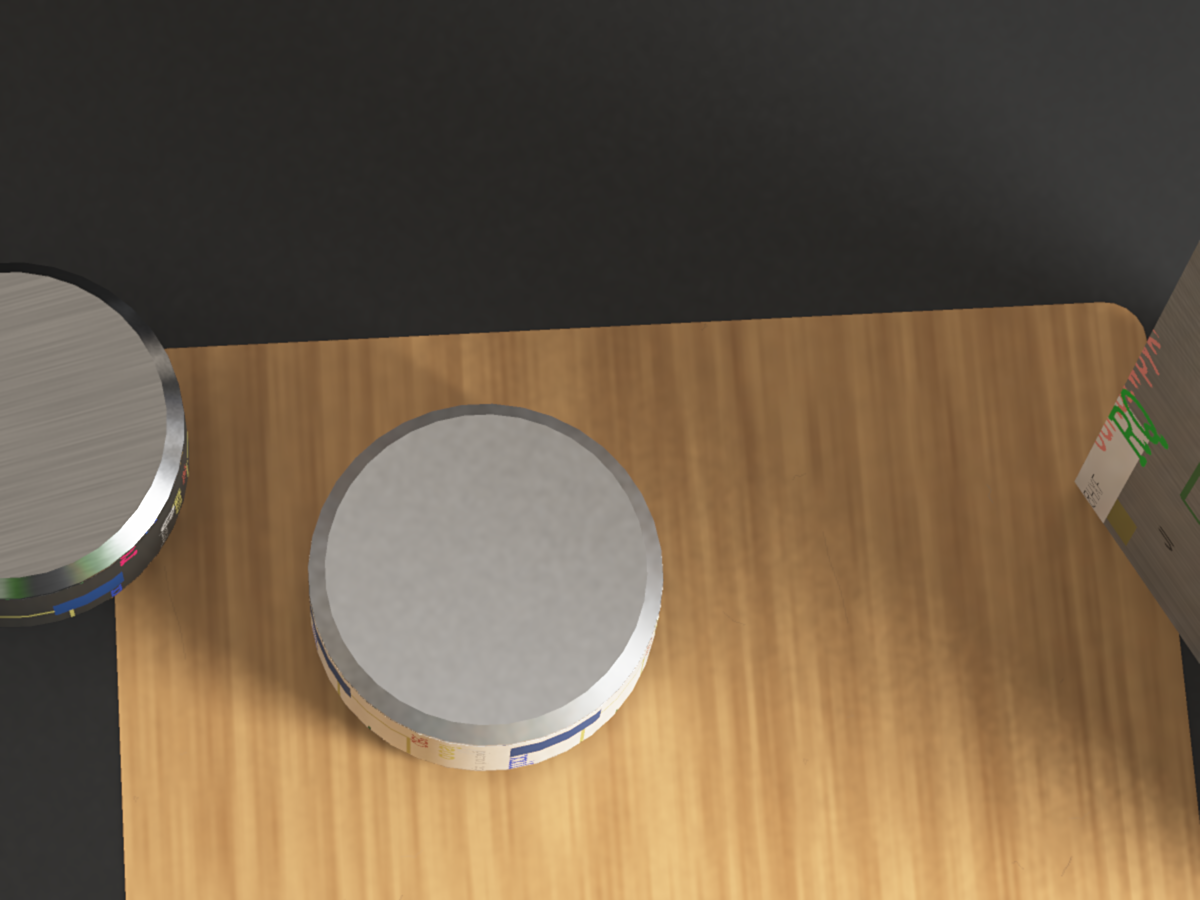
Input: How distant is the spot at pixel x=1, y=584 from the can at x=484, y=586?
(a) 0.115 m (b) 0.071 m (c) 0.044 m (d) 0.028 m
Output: a
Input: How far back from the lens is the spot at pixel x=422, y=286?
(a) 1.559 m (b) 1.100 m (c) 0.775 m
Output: b
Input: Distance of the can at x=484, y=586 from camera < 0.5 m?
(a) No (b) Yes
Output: a
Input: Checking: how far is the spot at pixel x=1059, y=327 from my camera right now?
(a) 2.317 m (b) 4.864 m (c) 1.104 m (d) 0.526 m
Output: c
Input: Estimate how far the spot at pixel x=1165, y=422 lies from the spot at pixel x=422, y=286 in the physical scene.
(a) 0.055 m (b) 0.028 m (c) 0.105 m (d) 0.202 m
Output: d
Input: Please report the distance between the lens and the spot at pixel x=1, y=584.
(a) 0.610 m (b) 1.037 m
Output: b
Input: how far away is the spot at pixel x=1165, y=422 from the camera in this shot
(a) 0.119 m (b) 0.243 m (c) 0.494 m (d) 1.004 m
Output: d
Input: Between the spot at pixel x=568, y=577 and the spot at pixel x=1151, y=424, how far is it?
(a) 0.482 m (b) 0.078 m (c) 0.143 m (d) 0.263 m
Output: c
